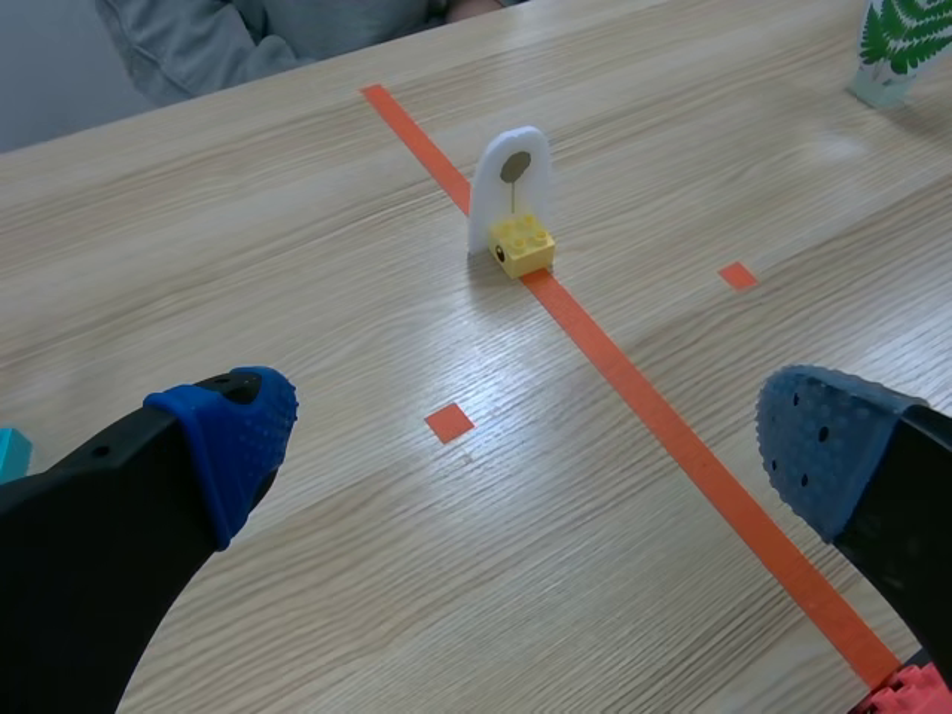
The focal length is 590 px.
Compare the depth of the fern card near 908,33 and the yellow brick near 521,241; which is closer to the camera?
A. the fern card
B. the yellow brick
B. the yellow brick
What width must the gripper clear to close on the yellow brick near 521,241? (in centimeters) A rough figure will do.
4 cm
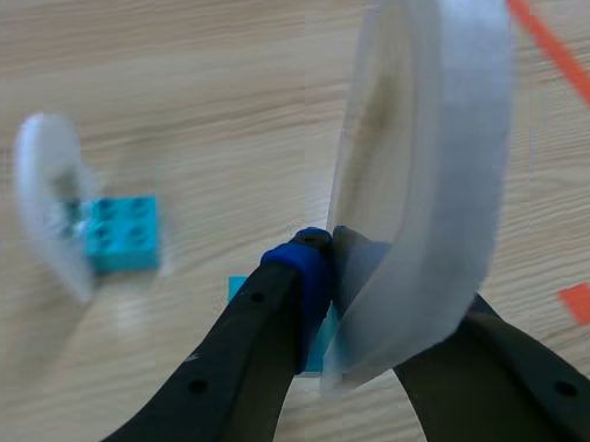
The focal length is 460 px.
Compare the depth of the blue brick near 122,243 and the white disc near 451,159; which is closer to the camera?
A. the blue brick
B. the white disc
B. the white disc
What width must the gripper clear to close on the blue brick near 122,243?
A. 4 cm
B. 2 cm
A. 4 cm
